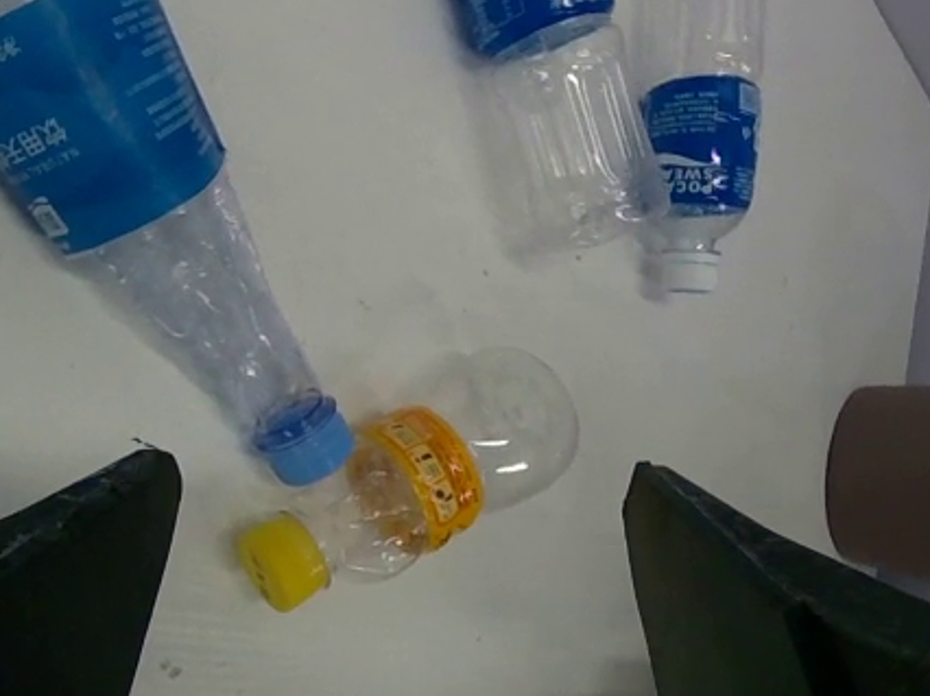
If the image were rotated 90 degrees counterclockwise, would the label at column 75, row 92 be above or below the blue-labelled bottle at column 701, row 38? Below
Cropping steadily from the right border, which object starts losing pixels first: the label at column 75, row 92 or the blue-labelled bottle at column 701, row 38? The blue-labelled bottle
First claim: the label at column 75, row 92 is closer to the camera than the blue-labelled bottle at column 701, row 38. Second claim: the blue-labelled bottle at column 701, row 38 is closer to the camera than the label at column 75, row 92. Which should be accepted, the second claim or the first claim? The first claim
Suppose a lens blur is added that grows stronger with distance from the camera. Which of the blue-labelled bottle at column 701, row 38 or the label at column 75, row 92 would be less blurred? The label
